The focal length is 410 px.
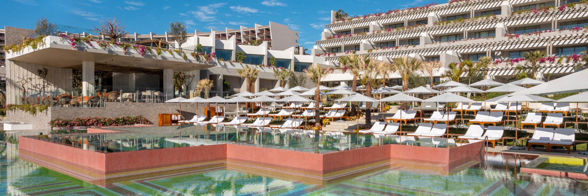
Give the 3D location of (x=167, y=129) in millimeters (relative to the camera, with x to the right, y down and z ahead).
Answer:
(-4721, 1173, 15109)

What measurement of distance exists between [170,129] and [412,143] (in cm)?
880

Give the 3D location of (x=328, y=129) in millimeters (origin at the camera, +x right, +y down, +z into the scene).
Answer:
(1704, 1590, 20281)

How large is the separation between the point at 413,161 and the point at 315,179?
11.5ft

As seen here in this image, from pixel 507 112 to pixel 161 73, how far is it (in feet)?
88.2

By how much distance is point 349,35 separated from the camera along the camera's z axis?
51.6 metres

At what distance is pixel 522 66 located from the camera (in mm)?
35031

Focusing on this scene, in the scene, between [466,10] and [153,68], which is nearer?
[153,68]

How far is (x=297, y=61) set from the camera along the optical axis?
45.6 metres

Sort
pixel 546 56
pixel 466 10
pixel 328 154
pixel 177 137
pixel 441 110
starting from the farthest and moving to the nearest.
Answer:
pixel 466 10 > pixel 546 56 > pixel 441 110 > pixel 177 137 > pixel 328 154

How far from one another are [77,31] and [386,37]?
35336 mm

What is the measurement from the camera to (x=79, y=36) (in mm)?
20891

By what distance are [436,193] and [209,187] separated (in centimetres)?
417

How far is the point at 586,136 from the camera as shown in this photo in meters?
13.3

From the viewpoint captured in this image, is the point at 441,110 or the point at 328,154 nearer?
the point at 328,154

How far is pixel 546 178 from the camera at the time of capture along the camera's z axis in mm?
8094

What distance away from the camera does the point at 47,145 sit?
11.1 meters

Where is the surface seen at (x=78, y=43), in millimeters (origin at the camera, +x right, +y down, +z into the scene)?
(-10906, -2770, 20562)

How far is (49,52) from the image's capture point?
20922 millimetres

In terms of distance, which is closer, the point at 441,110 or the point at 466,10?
the point at 441,110

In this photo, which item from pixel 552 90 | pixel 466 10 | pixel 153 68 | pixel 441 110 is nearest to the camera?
pixel 552 90

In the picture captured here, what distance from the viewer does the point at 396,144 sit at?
11336mm

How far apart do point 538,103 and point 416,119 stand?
30.3 feet
